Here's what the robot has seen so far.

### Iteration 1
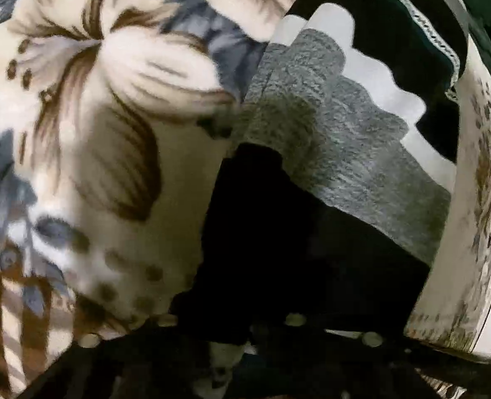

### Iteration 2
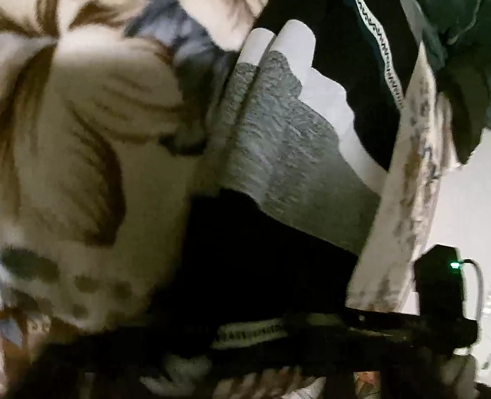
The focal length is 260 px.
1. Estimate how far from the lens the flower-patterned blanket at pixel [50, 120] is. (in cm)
7.6
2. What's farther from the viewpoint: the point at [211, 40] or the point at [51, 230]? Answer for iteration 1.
point at [211, 40]
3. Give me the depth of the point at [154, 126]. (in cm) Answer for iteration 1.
10.7
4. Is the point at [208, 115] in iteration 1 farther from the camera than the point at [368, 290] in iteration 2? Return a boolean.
false
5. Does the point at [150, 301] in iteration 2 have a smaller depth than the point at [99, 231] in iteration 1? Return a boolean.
false
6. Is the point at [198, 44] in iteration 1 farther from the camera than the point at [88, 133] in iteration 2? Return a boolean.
true
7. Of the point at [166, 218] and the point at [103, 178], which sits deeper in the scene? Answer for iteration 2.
point at [166, 218]
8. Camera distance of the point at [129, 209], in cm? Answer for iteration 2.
10.6
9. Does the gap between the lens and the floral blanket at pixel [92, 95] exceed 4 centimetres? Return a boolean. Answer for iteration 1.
true
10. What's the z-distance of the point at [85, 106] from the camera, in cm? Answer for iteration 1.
9.4
